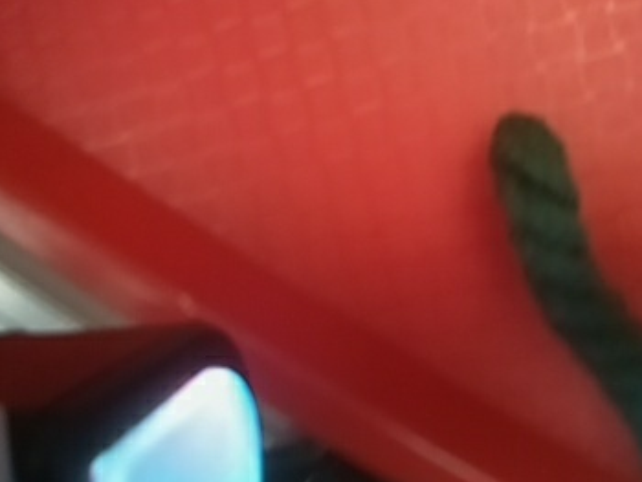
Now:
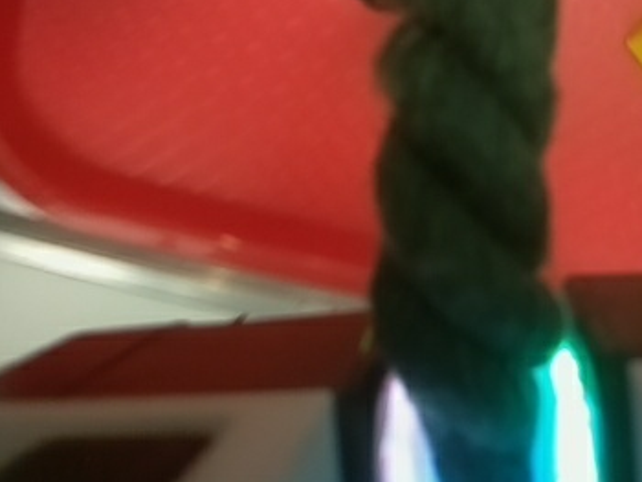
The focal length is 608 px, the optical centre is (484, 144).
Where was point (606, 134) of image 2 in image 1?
out of view
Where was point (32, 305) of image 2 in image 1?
out of view
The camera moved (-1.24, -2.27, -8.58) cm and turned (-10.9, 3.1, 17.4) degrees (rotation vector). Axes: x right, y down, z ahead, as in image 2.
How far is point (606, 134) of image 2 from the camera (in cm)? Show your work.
Match in image 1: out of view, so can't triangulate
Depth by eye ≈ 21.0 cm
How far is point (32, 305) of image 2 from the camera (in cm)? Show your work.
Match in image 1: out of view, so can't triangulate
Depth by eye ≈ 21.4 cm
